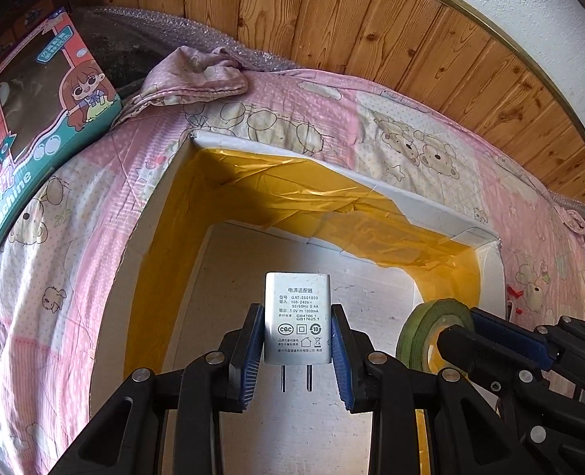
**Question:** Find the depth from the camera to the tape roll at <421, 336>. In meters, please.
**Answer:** Approximately 0.101 meters

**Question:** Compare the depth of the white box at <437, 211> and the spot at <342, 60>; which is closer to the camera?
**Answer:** The white box at <437, 211>

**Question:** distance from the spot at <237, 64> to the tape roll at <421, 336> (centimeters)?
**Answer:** Approximately 42.7 centimeters

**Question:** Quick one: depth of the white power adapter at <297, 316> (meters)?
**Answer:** Approximately 0.109 meters

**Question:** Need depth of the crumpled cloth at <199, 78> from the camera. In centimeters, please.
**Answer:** Approximately 26.8 centimeters

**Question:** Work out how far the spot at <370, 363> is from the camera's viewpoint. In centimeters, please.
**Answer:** Approximately 7.2 centimeters

